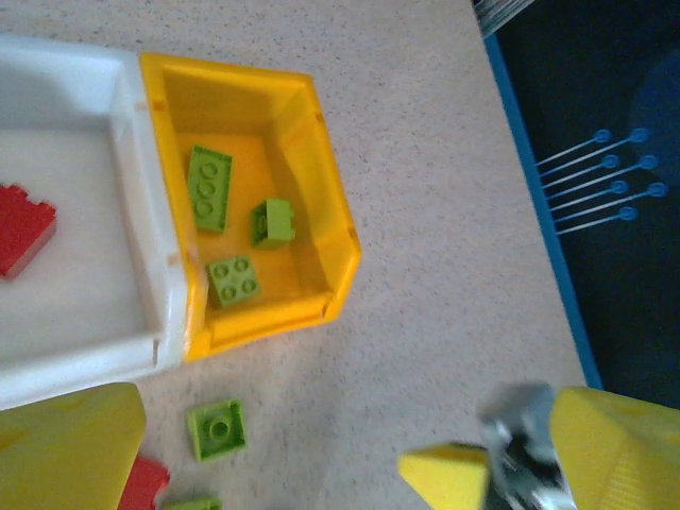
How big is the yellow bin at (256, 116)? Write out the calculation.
Actual size ≈ 18.0 cm
Edge pixels: (237, 67), (277, 332)
Size in the image = √((277 − 237)² + (332 − 67)²) = 268 px
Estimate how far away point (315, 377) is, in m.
0.334
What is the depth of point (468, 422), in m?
0.415
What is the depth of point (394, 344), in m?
0.387
